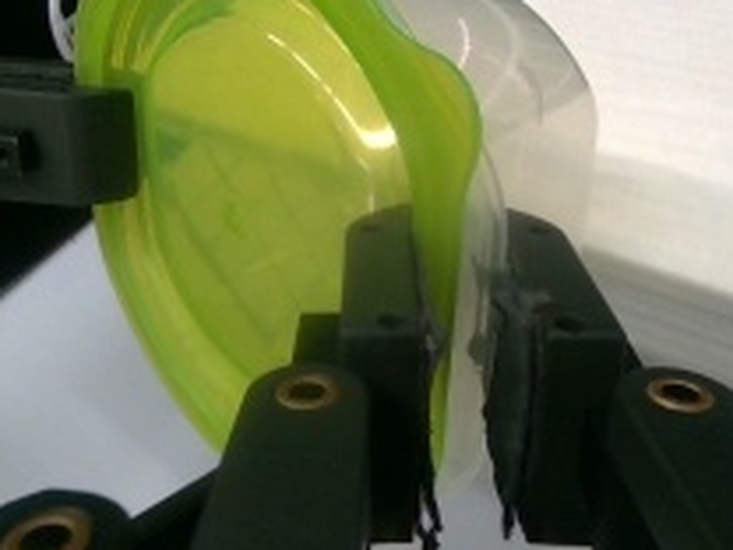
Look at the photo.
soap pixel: No soap visible
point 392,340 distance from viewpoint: 3.0 inches
